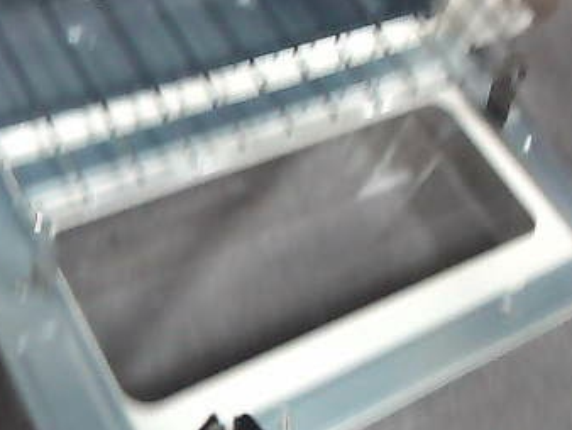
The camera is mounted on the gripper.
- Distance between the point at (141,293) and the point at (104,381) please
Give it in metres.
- around 0.073 m
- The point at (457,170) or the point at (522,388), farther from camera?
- the point at (457,170)
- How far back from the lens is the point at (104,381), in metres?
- around 0.281 m
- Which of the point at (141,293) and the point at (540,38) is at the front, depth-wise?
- the point at (141,293)
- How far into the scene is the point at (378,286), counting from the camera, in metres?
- around 0.387 m
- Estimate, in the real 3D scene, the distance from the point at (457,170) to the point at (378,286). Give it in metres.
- around 0.097 m
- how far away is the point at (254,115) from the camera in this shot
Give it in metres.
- around 0.373 m
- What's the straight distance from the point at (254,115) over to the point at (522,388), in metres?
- around 0.186 m
